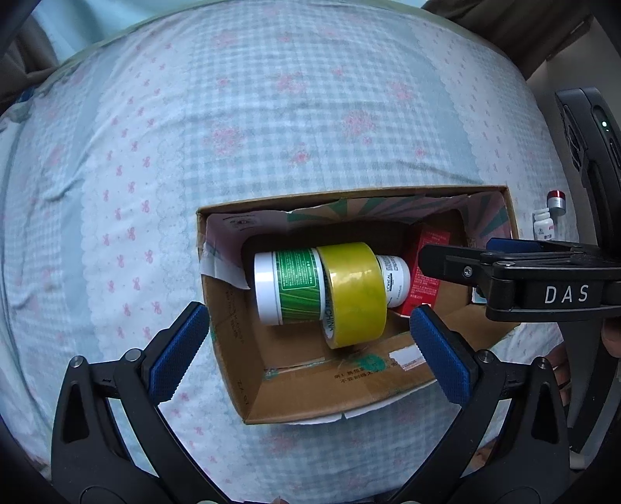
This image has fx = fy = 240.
### How far from the camera would you say point 324,368 is (cm)?
21.1

### Looking at this photo, what's the depth of point 240,161 (cm)?
24.8

### Between point 324,368 and point 270,326, how far is it (cm)?
7.0

### Depth-wise, which is further back, point 382,342 or point 337,203?
point 382,342

